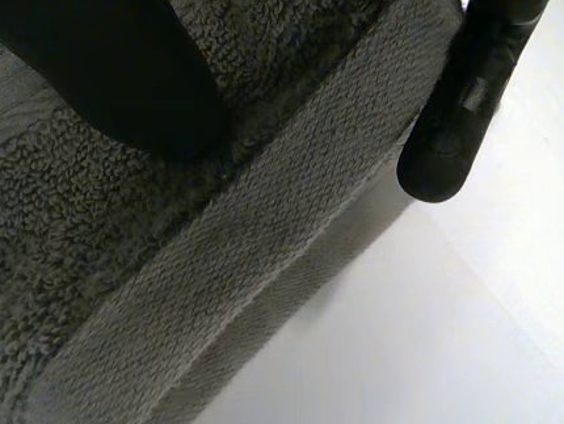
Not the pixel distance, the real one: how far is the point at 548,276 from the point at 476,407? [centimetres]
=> about 8.7 centimetres
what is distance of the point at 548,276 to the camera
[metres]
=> about 0.229 metres
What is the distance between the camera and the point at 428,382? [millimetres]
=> about 166 millimetres
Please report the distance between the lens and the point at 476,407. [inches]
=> about 6.7 inches
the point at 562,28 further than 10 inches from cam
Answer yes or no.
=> yes
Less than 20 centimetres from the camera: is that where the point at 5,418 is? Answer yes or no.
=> yes
